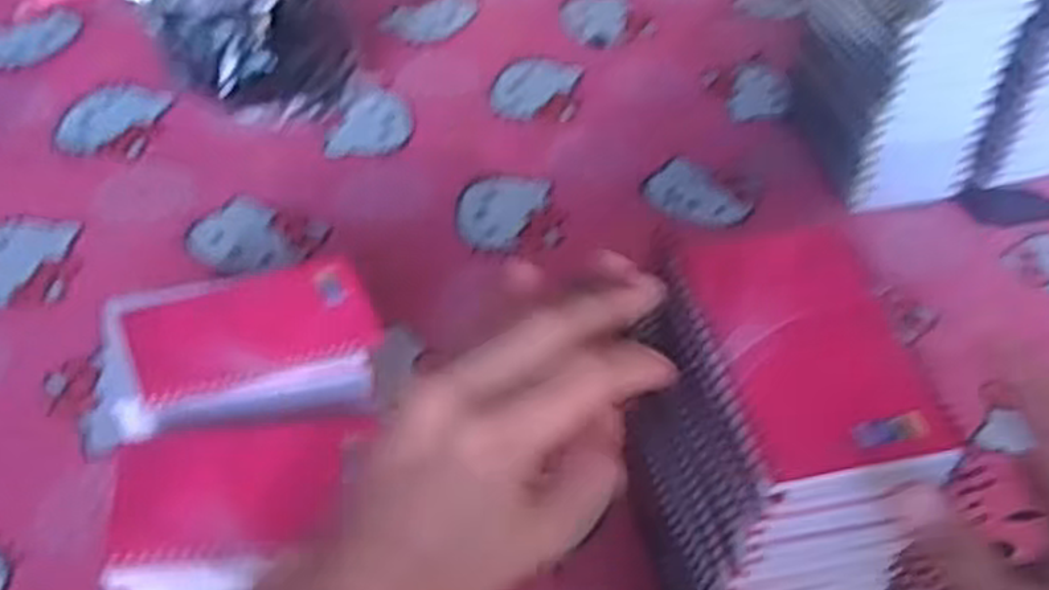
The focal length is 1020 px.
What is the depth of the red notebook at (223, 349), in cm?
56.7
